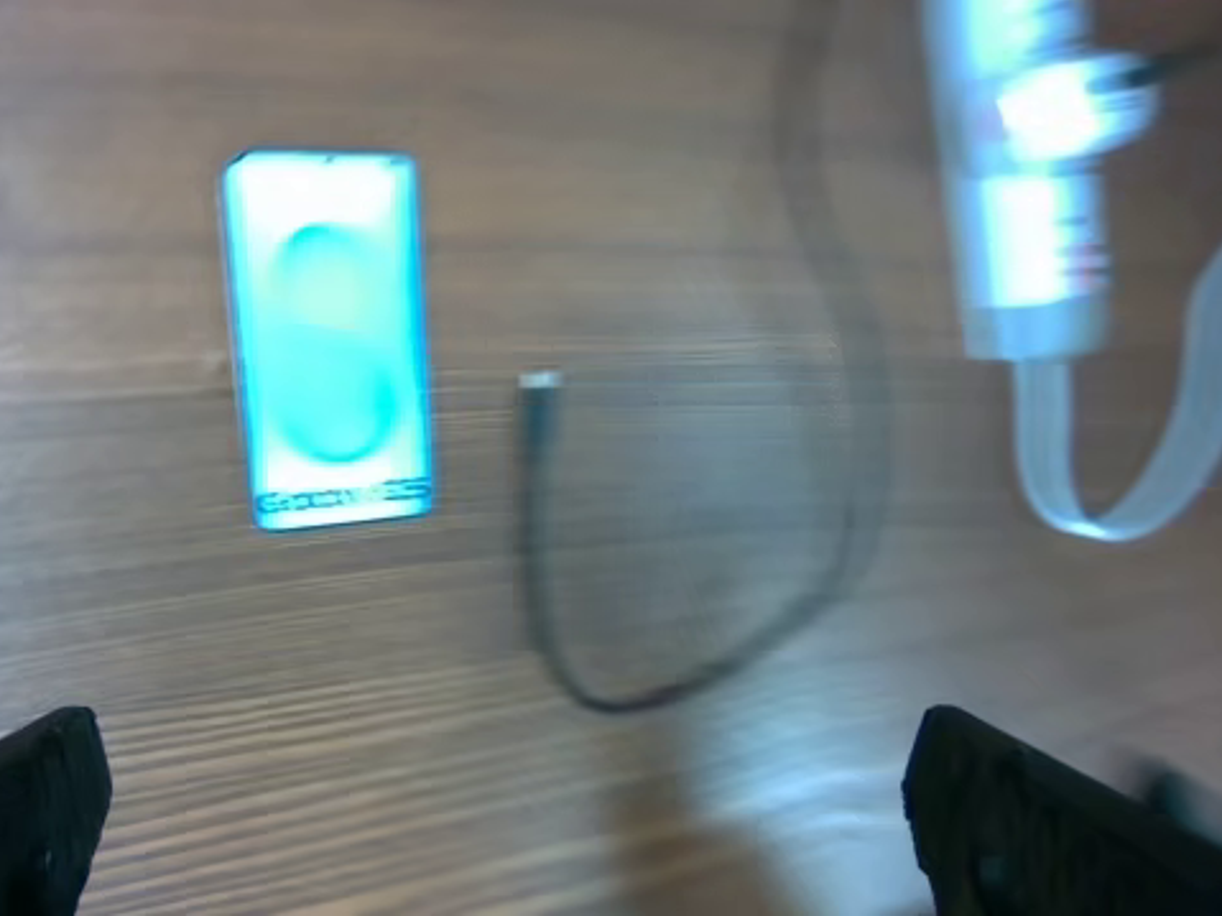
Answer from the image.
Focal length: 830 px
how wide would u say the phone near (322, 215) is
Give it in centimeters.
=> 7.6 centimeters
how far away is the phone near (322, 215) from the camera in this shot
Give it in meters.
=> 0.324 meters
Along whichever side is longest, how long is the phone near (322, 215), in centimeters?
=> 14.7 centimeters
